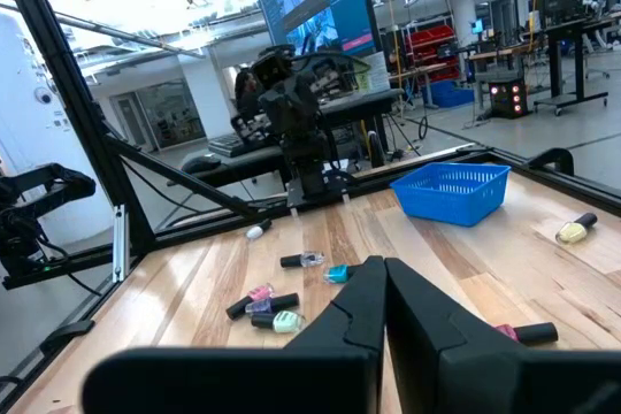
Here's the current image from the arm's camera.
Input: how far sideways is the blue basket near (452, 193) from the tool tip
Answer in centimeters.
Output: Around 12.7 cm to the right.
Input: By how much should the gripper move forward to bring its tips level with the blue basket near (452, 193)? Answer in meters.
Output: 0.383 m from the fingertips.
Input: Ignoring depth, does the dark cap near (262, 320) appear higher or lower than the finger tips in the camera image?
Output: In the camera image, the dark cap near (262, 320) appears lower than the finger tips.
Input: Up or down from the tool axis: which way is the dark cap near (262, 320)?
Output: You'd move down.
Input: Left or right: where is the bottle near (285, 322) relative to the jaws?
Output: Left, no doubt.
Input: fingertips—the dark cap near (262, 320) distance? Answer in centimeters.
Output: roughly 33.8 cm
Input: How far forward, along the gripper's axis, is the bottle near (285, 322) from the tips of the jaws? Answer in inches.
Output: 9.2 in more.
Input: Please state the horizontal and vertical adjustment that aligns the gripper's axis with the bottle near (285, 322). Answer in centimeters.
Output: It's 8.0 cm to the left and 20.0 cm down in the gripper's frame.
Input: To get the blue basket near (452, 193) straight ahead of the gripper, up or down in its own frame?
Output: Shift down.
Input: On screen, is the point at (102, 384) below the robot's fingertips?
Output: Yes.
